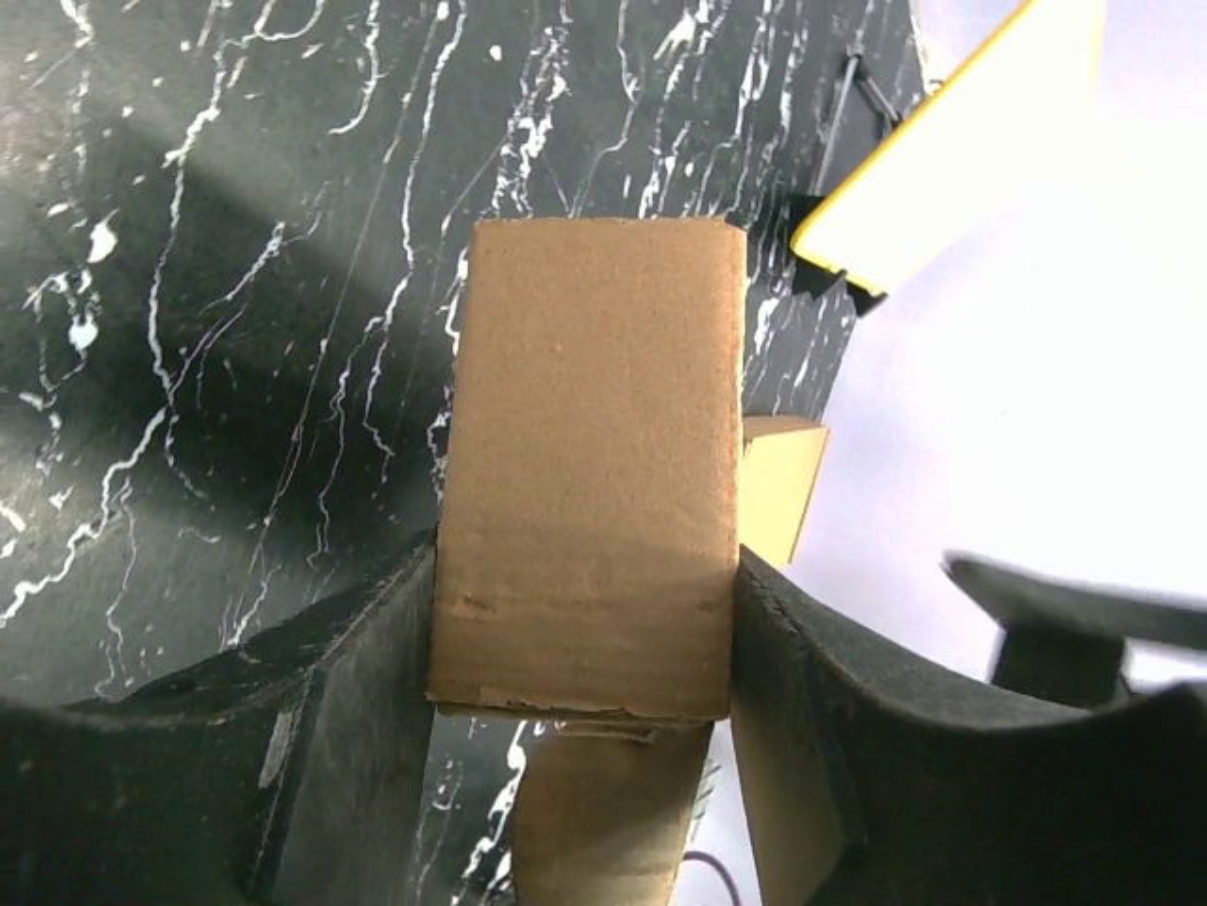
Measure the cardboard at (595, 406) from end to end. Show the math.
Physical span ≈ 8.8 cm
Endpoints: (576, 712), (608, 221)
Apparent span = √((608 − 576)² + (712 − 221)²) = 492 px
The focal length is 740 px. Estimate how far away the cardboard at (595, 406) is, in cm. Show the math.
Depth = focal length × physical span / apparent span = 740 × 8.8 / 492 = 13.2 cm
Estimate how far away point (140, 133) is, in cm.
17.3
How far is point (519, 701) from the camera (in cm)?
12.2
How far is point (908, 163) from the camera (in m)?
0.45
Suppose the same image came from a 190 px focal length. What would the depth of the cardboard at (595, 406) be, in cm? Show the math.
Depth = focal length × physical span / apparent span = 190 × 8.8 / 492 = 3.4 cm
